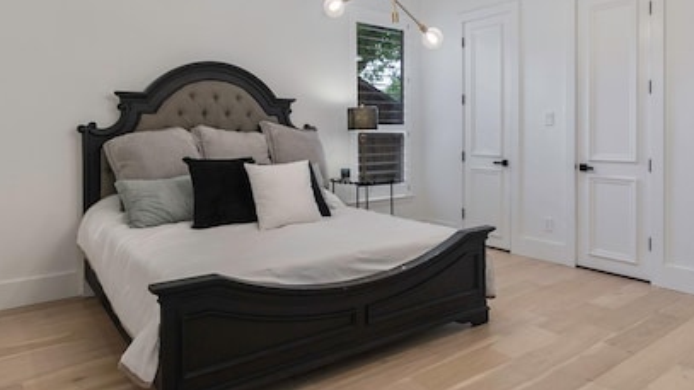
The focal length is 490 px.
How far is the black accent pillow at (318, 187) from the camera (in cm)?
332.0
